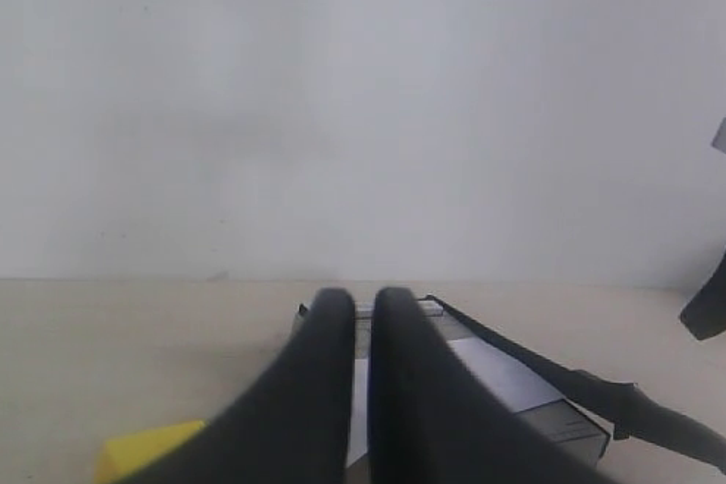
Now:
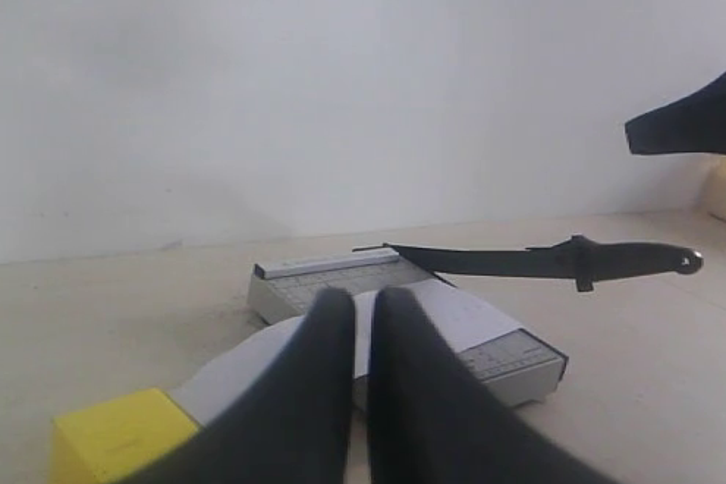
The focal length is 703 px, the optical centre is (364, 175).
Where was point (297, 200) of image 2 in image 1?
[344, 243]
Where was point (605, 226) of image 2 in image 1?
[644, 301]
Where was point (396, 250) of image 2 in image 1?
[439, 304]
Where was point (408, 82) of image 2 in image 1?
[464, 137]
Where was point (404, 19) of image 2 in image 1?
[466, 76]
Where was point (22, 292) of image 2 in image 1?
[75, 309]
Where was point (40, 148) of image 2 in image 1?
[108, 171]
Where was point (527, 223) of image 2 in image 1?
[571, 289]
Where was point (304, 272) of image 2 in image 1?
hidden
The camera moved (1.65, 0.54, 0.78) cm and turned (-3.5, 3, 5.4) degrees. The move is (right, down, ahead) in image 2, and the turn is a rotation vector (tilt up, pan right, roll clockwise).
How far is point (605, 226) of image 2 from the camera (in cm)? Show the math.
Same point in image 1: (644, 301)
Lens distortion: small
With the camera's turn undone = (644, 301) rotated by (3.5, -3, -5.4) degrees = (608, 231)
Shift in y = 231 - 226 = 5 px, too small to triangulate
Depth ≈ 113.4 cm
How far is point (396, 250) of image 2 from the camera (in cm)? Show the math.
Same point in image 1: (439, 304)
Lens distortion: small
With the camera's turn undone = (439, 304) rotated by (3.5, -3, -5.4) degrees = (411, 254)
Shift in x = 411 - 396 = 15 px
Pixels from centre = 411 - 364 = 47 px
Depth = (focal length · move right - pixels from centre · move ahead) / shift = (703 · 1.65 - 47 · 0.78) / 15 = (1159.95 - 36.66) / 15 = 1123.29 / 15 = 74.9 cm
